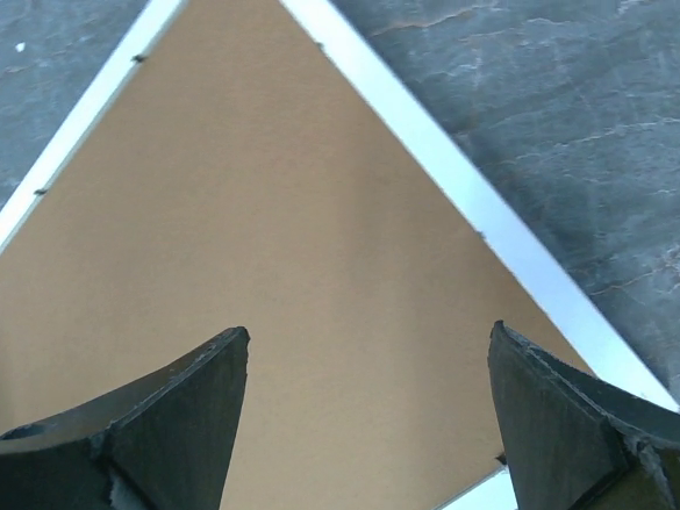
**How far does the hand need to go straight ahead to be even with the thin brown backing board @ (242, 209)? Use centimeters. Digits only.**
14.0

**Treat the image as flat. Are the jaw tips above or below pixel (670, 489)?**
above

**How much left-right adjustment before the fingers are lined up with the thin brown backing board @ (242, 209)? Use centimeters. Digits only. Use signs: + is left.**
7.5

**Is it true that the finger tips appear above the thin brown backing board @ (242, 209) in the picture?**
no

